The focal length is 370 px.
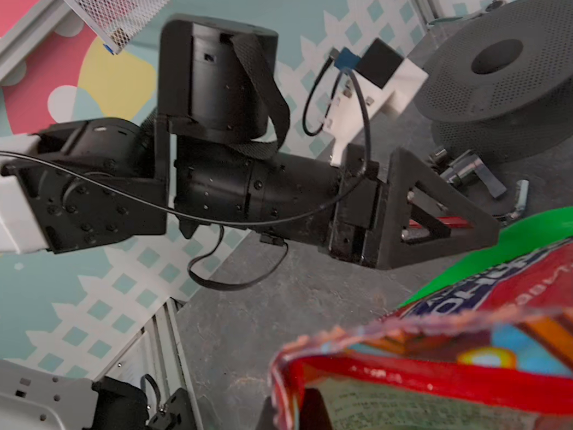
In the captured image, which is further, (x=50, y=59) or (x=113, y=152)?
(x=50, y=59)

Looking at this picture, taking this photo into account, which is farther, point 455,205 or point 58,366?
point 58,366

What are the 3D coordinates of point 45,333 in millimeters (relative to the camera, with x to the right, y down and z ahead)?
(-411, 188, 630)

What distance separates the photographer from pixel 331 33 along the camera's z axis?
683 mm

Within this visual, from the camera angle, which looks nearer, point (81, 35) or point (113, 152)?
point (113, 152)

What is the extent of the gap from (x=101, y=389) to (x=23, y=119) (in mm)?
375

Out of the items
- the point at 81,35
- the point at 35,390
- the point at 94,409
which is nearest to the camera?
the point at 35,390

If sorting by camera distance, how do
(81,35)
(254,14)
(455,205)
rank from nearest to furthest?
1. (455,205)
2. (81,35)
3. (254,14)

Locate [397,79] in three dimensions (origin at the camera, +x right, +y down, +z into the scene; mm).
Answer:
(77, -88, 254)

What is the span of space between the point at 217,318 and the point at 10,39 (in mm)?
445

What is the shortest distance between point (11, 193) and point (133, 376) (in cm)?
48.6

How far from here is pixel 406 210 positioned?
212 mm

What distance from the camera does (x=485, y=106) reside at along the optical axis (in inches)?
15.30

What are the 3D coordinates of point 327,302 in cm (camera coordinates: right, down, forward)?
(5.1, 10.1, 45.5)

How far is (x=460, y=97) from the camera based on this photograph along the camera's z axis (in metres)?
0.420

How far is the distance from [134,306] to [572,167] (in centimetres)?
67.9

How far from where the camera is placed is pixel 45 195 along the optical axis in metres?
0.219

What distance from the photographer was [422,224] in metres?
0.222

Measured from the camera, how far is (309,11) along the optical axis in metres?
0.653

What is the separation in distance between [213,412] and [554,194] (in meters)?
0.448

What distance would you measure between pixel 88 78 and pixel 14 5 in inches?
4.39

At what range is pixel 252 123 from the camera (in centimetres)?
23.0

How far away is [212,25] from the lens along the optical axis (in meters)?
0.205
